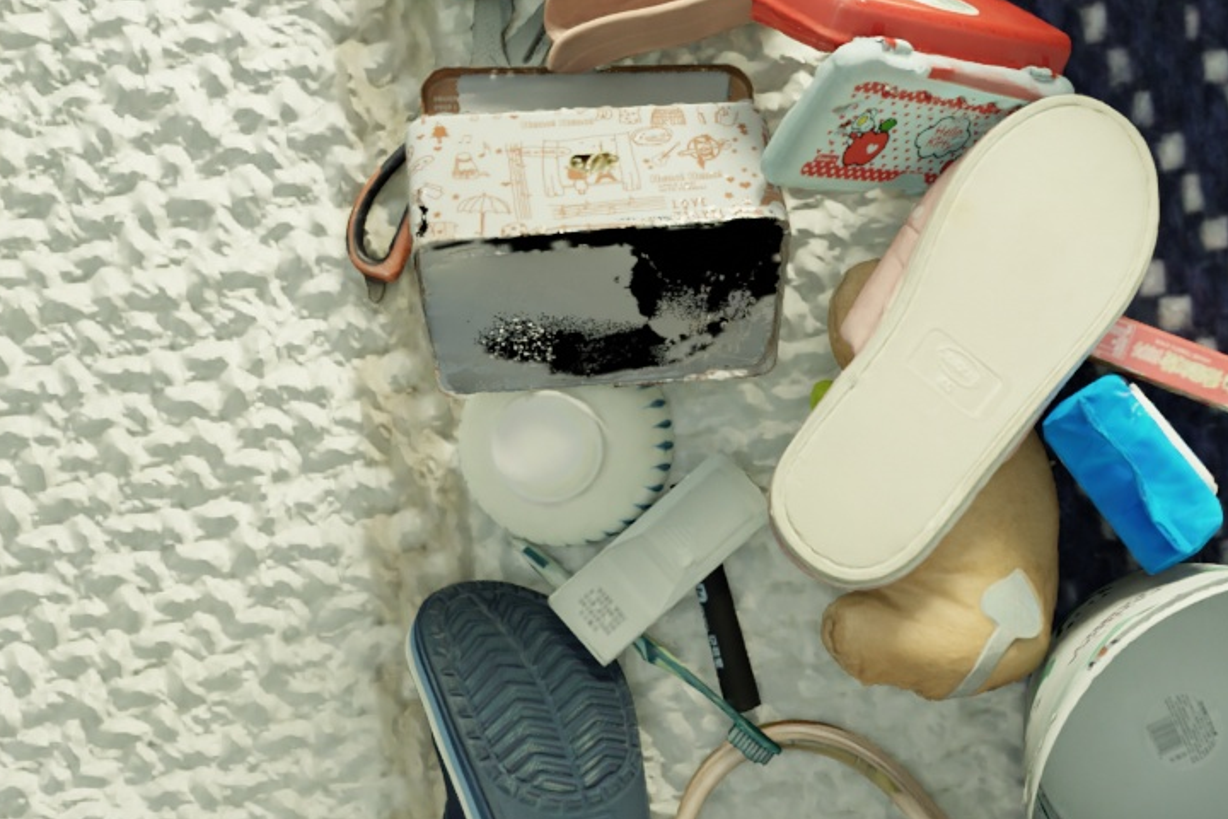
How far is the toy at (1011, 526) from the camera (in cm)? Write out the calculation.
Edge pixels: (876, 259), (862, 682)
Real span: about 21.8 cm
Span in the image = sqrt((876 - 862)^2 + (682 - 259)^2) = 423 px
Focal length: about 1570 px
Depth = focal length * real span / span in the image = 1570 * 21.8 / 423 = 80.9 cm
